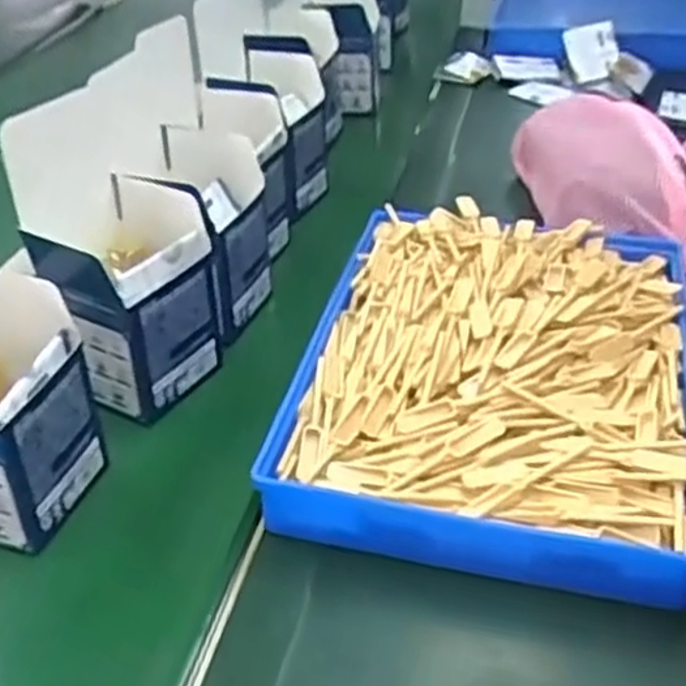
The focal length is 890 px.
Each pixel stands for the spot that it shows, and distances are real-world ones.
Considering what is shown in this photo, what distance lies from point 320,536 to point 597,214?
0.355 meters

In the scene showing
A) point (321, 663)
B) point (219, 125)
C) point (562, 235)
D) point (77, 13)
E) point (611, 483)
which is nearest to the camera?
point (321, 663)

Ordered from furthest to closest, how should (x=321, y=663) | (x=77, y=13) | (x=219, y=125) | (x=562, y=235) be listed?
(x=77, y=13), (x=219, y=125), (x=562, y=235), (x=321, y=663)

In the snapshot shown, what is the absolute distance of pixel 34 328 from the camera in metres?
0.495

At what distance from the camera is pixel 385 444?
1.664 feet

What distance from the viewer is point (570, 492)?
46.6 cm

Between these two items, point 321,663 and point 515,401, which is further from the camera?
point 515,401

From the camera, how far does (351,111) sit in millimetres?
1011

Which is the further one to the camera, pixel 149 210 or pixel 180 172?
pixel 180 172

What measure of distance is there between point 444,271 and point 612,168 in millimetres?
240

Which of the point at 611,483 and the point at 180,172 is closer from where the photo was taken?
the point at 611,483

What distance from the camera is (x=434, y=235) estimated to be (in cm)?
65.8

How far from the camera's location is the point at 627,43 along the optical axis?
1.039 m

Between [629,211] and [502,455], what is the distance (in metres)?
0.274

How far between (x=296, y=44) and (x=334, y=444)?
0.467 meters

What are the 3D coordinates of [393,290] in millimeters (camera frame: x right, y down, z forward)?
(34, -36, 607)

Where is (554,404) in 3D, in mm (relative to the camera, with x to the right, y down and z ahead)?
(122, 36, 515)

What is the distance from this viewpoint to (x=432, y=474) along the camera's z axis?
48.9 cm

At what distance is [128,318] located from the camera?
52.5cm

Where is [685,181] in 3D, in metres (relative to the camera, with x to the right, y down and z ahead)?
(0.274, -0.129, 0.724)

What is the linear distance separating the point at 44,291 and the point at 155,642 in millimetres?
278

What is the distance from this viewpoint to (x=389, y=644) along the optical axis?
1.418 ft

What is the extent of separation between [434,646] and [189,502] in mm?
269
